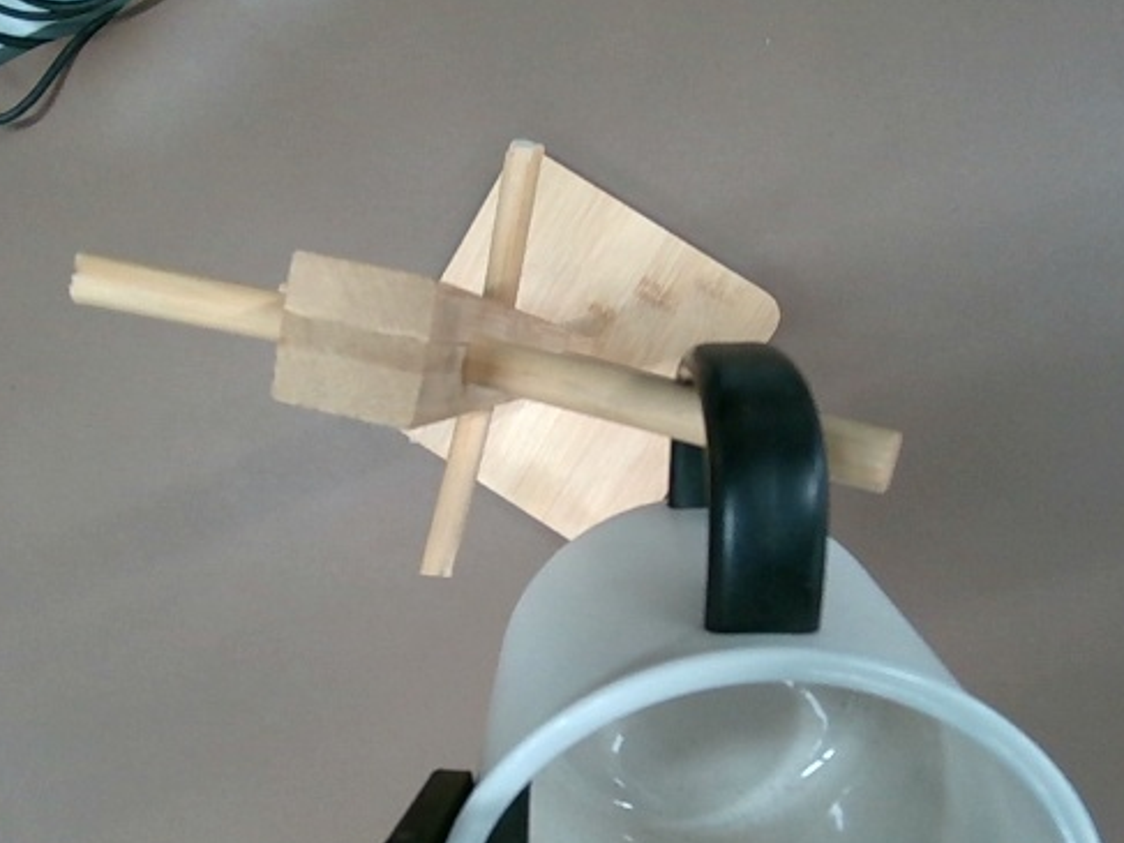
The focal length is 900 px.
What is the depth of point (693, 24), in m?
0.443
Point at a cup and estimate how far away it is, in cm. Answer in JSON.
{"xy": [818, 779], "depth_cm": 19.7}
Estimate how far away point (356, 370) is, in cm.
15.2
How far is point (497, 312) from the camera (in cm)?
19.8
